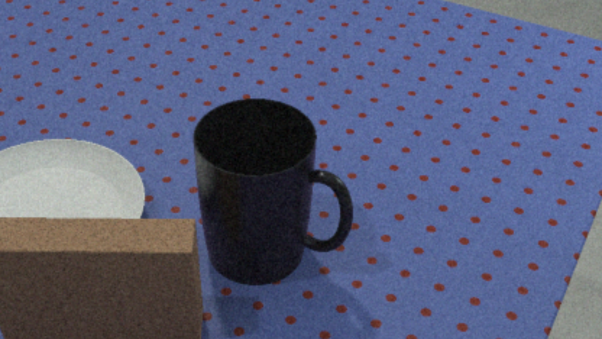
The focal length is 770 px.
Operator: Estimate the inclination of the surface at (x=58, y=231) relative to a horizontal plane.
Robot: 0°
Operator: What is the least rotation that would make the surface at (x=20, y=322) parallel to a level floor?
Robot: 90°
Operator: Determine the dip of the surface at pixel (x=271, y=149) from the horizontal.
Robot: 89°
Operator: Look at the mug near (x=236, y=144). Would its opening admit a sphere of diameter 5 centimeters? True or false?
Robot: true
